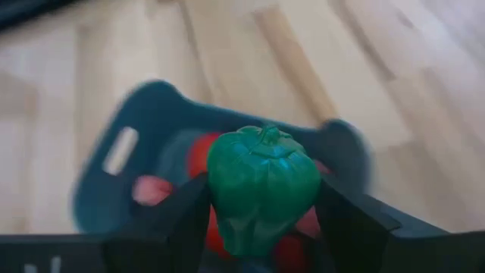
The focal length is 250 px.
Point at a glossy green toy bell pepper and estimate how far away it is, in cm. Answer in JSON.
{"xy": [262, 184], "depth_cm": 8.5}
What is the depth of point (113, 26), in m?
0.290
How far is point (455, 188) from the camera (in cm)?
15.9
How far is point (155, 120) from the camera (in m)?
0.181
